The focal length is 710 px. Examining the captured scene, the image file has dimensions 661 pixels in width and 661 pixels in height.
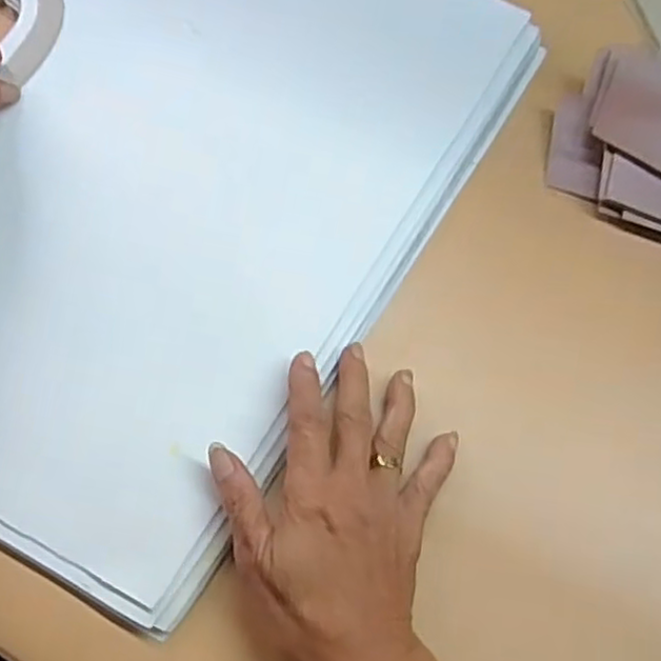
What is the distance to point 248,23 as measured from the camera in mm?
452

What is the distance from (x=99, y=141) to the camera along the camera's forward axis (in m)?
0.410

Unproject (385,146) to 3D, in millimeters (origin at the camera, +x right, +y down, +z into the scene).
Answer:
(28, -104, 422)

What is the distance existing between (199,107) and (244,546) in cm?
26.4

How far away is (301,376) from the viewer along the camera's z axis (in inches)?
13.44

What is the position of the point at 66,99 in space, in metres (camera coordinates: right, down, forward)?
(-0.158, -0.137, 0.412)

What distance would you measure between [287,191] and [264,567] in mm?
217

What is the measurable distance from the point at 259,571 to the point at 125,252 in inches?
7.70

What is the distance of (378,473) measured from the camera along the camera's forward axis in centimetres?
33.1

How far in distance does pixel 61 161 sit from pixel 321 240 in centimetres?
15.7

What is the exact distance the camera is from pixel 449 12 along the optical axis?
45.9 cm

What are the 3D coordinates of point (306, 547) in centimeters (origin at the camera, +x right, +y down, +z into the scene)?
(-1.1, 9.1, 29.3)

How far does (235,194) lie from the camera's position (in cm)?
41.3

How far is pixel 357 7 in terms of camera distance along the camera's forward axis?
461mm

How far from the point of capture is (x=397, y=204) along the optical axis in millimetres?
406

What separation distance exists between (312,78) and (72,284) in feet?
0.630

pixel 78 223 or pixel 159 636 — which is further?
pixel 78 223

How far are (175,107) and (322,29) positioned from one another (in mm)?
105

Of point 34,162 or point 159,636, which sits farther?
point 34,162

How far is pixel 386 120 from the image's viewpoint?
430 mm
